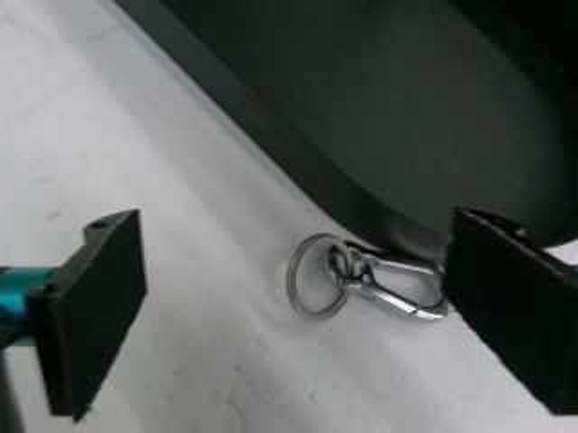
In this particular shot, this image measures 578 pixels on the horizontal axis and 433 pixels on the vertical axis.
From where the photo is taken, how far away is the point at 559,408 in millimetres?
72

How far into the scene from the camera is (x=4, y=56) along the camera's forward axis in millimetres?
151

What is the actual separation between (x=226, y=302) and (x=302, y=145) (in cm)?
6.1

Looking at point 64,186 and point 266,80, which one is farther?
point 266,80

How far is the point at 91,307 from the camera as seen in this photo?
0.070m

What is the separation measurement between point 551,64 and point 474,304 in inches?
6.74

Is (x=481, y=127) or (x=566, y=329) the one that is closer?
(x=566, y=329)

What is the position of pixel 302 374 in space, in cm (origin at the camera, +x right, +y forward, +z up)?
(0.4, 13.5, -5.4)

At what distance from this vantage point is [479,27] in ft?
0.680

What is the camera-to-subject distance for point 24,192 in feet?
0.442

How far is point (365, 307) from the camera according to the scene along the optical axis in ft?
0.483

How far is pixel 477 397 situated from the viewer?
0.473 feet

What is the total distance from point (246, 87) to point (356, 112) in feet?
0.194

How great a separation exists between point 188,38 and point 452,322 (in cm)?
14.4

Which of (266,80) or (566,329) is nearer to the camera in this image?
(566,329)

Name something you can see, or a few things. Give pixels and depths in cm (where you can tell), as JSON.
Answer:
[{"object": "tray", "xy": [432, 118], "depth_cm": 18.2}, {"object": "keyring clip", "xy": [365, 282]}]

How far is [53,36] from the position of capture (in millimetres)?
158

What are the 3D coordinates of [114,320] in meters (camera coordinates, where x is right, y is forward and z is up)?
(-0.036, 0.079, -0.022)
